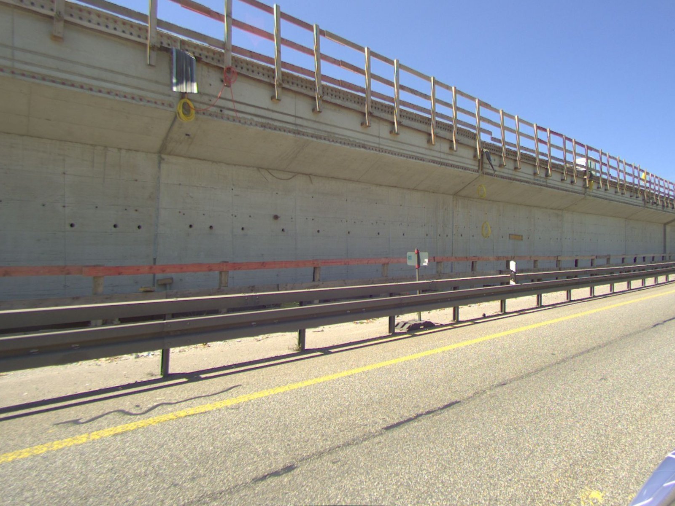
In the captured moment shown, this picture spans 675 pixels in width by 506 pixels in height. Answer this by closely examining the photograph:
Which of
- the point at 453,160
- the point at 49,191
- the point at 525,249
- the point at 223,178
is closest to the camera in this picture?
the point at 49,191

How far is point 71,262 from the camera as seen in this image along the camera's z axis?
7764mm

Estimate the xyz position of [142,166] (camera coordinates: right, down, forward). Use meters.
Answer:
(-3.95, -1.68, 8.53)

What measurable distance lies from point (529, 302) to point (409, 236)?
406 centimetres

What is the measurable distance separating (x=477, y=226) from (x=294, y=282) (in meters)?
9.75

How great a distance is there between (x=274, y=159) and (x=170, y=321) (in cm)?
455

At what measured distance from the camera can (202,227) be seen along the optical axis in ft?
30.4

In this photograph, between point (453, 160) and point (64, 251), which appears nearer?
point (64, 251)

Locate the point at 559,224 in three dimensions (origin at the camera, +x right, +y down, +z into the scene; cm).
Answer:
(1112, -135, 2079)

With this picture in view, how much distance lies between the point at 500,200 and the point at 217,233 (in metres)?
12.4

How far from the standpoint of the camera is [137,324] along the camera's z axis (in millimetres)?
7041

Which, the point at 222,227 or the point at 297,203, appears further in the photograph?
the point at 297,203

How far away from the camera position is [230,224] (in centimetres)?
973

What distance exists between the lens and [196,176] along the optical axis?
9.20 m

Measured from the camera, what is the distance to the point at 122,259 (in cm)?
827

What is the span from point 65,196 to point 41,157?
0.71 m

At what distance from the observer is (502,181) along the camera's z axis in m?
15.6

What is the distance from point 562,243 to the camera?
21.0 meters

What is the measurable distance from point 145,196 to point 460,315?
6.95 metres

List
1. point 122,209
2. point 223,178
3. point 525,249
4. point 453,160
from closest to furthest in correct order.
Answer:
point 122,209 < point 223,178 < point 453,160 < point 525,249

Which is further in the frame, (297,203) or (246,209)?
(297,203)

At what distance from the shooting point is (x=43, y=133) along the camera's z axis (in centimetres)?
739

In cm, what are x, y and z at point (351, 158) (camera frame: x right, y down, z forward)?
(38, -241, 1107)
